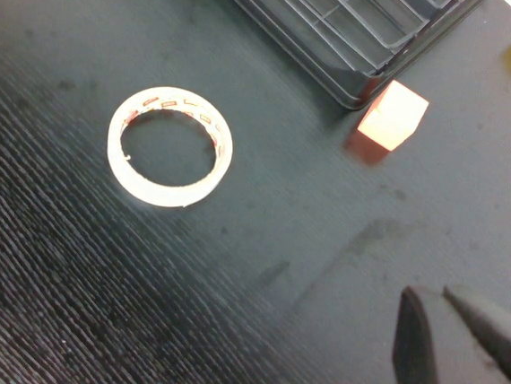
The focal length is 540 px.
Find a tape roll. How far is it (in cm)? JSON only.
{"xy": [165, 97], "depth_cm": 42.2}
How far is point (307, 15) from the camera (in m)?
0.488
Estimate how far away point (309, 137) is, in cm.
46.3
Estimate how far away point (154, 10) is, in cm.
47.2
